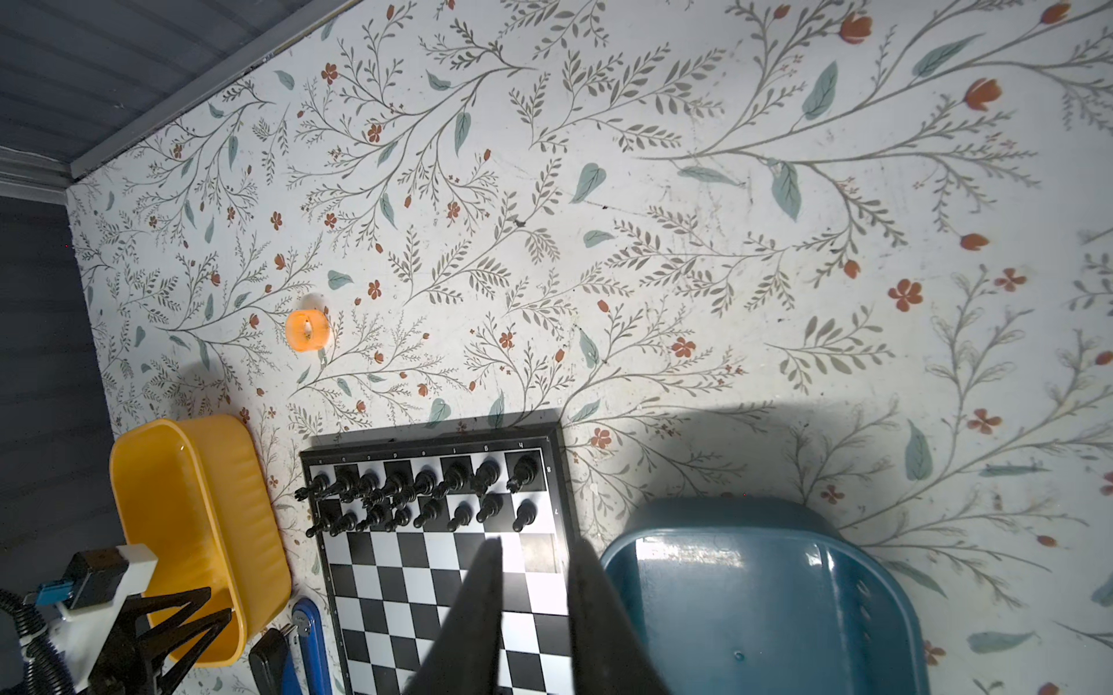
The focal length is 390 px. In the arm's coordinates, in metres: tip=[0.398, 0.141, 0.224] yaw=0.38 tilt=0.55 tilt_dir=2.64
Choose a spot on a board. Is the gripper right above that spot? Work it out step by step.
Board: pixel (396, 575)
Going straight down, the gripper lands at: (636, 396)
Offset right in the image ≈ -0.217 m
Offset up in the image ≈ -0.172 m
Image right, in the arm's axes = (cos(yaw), sin(yaw)) = (cos(0.38), sin(0.38)) = (0.929, 0.371)
Image up, in the arm's axes = (-sin(yaw), cos(yaw)) = (-0.371, 0.929)
Move = offset right * image right + offset up * image up = -0.217 * (0.929, 0.371) + (-0.172) * (-0.371, 0.929) = (-0.138, -0.240) m
Target = tip + move = (0.398, 0.141) + (-0.138, -0.240) = (0.260, -0.099) m
Length of the move = sqrt((-0.138)^2 + (-0.240)^2) = 0.277 m
Lined up (within 0.02 m)? 0.277 >= 0.02, so no
